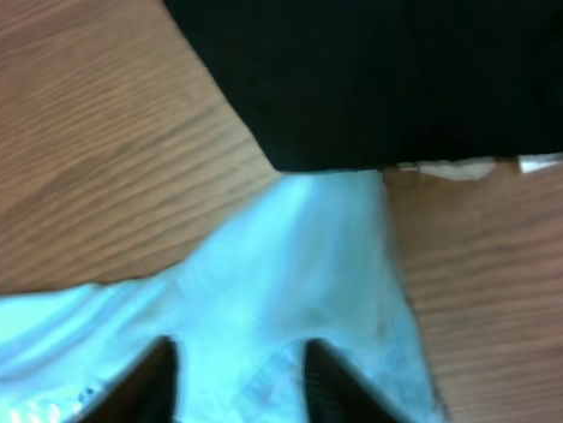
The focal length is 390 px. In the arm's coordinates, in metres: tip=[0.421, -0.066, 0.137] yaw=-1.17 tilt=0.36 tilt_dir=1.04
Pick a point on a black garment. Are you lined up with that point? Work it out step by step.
Black garment: at (369, 83)
Where the gripper would land: (291, 241)
Error right in the image ≈ 0.029 m
Error up in the image ≈ 0.068 m
Image right, in the arm's axes = (cos(yaw), sin(yaw)) = (cos(-1.17), sin(-1.17)) = (0.390, -0.921)
Image up, in the arm's axes = (-sin(yaw), cos(yaw)) = (0.921, 0.390)
Move = error right × image right + error up × image up = 0.029 × (0.390, -0.921) + 0.068 × (0.921, 0.390) = (0.074, 0.000) m
New position = tip + move = (0.421, -0.066) + (0.074, 0.000) = (0.495, -0.066) m
Distance to move = √(0.074² + 0.000²) = 0.074 m
Lined up (within 0.02 m)? 0.074 ≥ 0.02, so no
